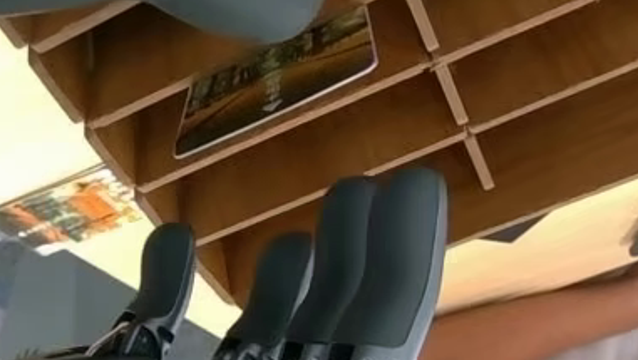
how far away is the spot at (300, 164) from the camera in this shot
(Unit: inches) Just the number. 10.2
Range to the spot at (332, 138)? (Unit: inches) Just the number. 10.2
The spot at (231, 258) vs the spot at (543, 91), which is nearer the lens? spot at (543, 91)
Calculate the distance from the spot at (300, 164) to the spot at (332, 138). (Unit: inches) Just the number. 0.6
Quick one: depth of the spot at (332, 36)? (Unit: inches) Just the number. 8.2
